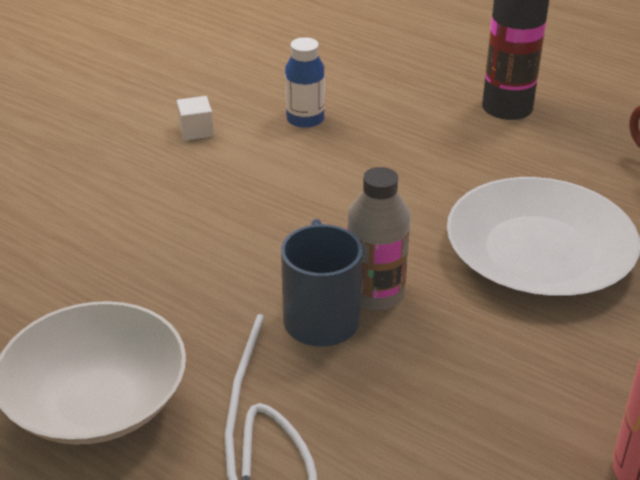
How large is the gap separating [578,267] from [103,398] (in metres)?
0.456

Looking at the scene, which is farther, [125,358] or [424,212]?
[424,212]

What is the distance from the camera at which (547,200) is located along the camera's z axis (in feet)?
3.435

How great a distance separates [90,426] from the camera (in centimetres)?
82.5

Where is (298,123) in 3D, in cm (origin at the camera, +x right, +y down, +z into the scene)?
(-2.5, -13.3, 117.5)

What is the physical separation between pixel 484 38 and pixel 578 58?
12.4 cm

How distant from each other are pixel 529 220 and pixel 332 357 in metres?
0.275

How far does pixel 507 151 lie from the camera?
1.139 metres

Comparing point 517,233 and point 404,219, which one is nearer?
point 404,219

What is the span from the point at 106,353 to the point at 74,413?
6.6 cm

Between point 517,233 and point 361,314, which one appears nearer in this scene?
point 361,314

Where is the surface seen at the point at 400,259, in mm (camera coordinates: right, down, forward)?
(71, 17, 910)

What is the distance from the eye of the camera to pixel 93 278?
97.2 centimetres

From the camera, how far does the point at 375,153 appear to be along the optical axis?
3.727 feet

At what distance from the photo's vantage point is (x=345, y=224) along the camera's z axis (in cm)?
103.6

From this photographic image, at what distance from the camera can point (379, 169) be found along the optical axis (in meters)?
0.886

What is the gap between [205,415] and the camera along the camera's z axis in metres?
0.839
